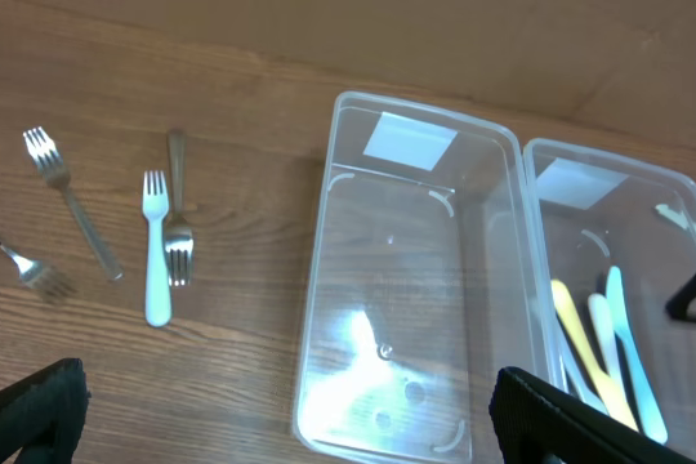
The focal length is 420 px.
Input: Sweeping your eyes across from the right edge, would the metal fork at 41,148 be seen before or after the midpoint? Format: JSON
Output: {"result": "after"}
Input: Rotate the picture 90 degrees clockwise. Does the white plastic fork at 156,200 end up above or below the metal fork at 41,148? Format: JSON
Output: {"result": "below"}
